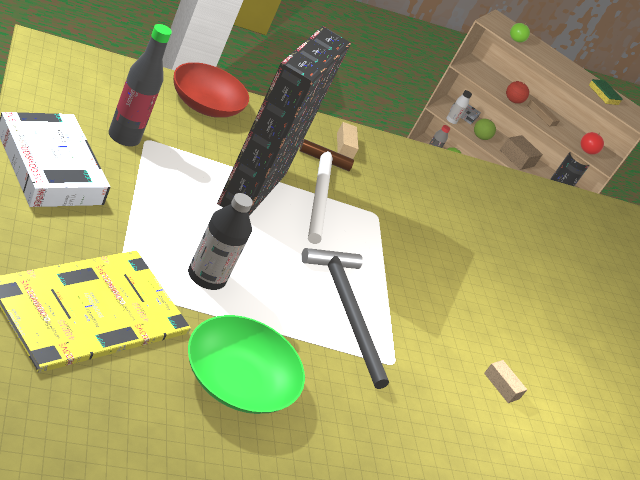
The bottle at (222, 244) is how far from the camera? Write numbers in words.
five feet
I want to know how far the bottle at (222, 244) is from the hammer at (350, 305). Write numbers in words.
one foot
What's the 3D distance pixel (462, 270) to the bowl at (245, 364)? Write numbers in words.
two feet
The box at (285, 117) is how far from the camera? Write numbers in words.
five feet
distance camera pixel (123, 114)
Write numbers in words.
six feet
Is it more than 15 feet from the camera to pixel (462, 270)? Write 1 for yes and 0 for no.
0
Which lies at a shorter distance from the camera: the bowl at (245, 364) or pixel (75, 100)?
the bowl at (245, 364)
